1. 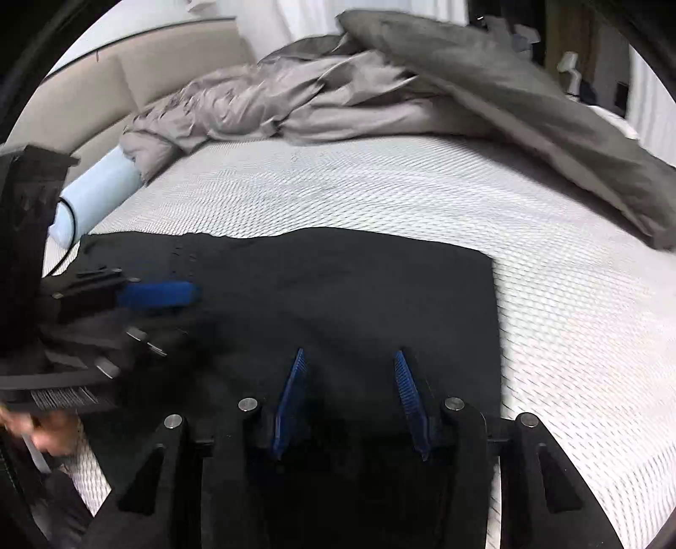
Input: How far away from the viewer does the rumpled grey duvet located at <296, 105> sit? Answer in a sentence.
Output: Along the camera's viewing axis, the rumpled grey duvet located at <296, 105> is 19.6 inches out.
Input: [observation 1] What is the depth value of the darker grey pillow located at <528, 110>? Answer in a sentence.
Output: The depth of the darker grey pillow located at <528, 110> is 10.5 inches.
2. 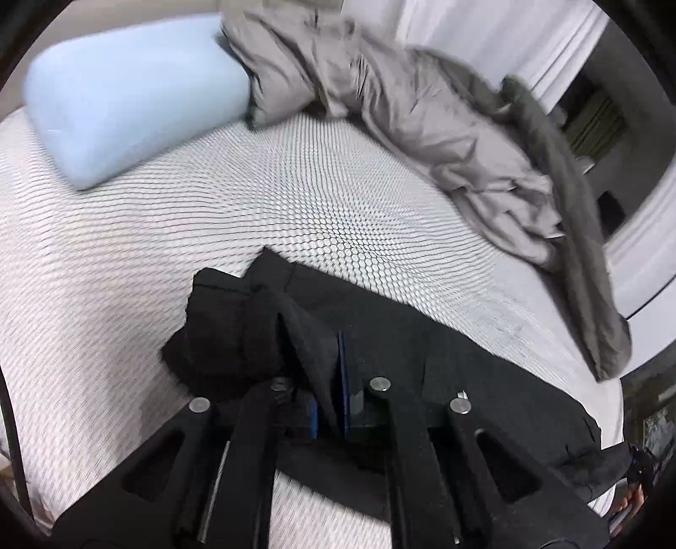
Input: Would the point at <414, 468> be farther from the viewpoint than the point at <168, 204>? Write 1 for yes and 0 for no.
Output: 0
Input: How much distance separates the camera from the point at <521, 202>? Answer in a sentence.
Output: The distance from the camera to the point at <521, 202> is 19.6 inches.
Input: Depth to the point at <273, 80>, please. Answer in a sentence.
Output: From where the picture was taken, the point at <273, 80> is about 14.5 inches away.
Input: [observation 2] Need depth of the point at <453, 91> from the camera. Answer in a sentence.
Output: The distance from the camera to the point at <453, 91> is 24.0 inches.
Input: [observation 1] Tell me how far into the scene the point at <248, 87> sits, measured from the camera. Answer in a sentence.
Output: The point at <248, 87> has a depth from the camera of 22.1 inches.
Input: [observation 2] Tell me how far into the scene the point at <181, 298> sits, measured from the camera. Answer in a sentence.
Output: Along the camera's viewing axis, the point at <181, 298> is 8.4 inches out.
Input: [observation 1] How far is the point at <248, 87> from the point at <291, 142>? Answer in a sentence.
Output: As the crow flies, the point at <248, 87> to the point at <291, 142> is 12.0 inches.
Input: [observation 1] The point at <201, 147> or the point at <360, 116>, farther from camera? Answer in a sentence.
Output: Comparing the point at <201, 147> with the point at <360, 116>, the object at greater depth is the point at <201, 147>.
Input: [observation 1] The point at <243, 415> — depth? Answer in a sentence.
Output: The range from the camera to the point at <243, 415> is 2.6 inches.
